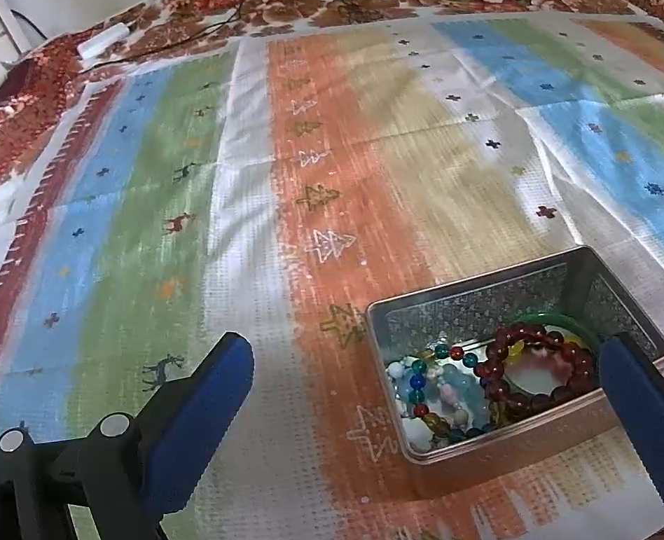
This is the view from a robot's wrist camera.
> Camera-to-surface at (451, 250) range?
33.2cm
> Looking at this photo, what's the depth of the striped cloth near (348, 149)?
44.9cm
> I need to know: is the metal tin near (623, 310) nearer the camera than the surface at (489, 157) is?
yes
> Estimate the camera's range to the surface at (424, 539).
19.1cm
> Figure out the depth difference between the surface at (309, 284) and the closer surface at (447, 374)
7.9cm
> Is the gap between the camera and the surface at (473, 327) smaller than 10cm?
no
